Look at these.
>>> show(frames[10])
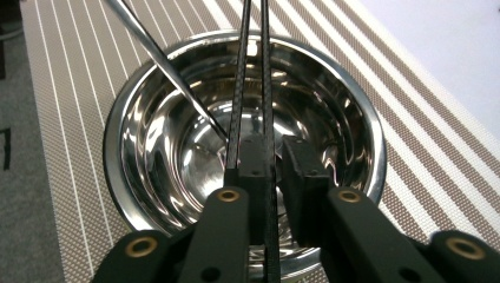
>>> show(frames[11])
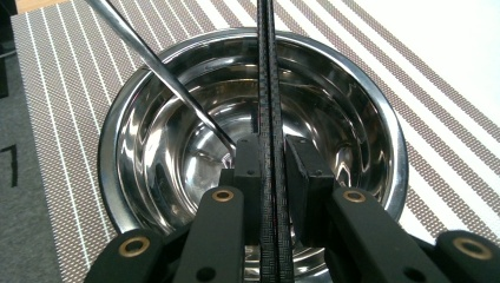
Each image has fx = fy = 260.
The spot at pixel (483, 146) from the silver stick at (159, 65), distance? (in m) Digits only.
0.217
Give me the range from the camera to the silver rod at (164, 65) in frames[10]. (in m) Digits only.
0.141
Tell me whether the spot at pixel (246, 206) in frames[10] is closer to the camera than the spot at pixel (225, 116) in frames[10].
Yep.
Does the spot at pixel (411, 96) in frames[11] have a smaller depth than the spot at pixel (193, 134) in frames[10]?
Nope.
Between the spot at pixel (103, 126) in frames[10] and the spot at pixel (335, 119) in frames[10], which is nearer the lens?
spot at pixel (335, 119) in frames[10]
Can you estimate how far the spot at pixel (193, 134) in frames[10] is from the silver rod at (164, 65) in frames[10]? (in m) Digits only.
0.047
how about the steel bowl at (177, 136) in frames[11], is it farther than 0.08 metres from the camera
Yep.
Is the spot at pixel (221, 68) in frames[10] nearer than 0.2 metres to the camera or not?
Yep.
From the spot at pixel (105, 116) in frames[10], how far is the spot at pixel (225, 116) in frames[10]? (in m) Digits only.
0.087
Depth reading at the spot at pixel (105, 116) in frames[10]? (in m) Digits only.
0.184
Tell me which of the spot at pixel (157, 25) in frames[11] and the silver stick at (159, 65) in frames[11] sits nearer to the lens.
silver stick at (159, 65) in frames[11]
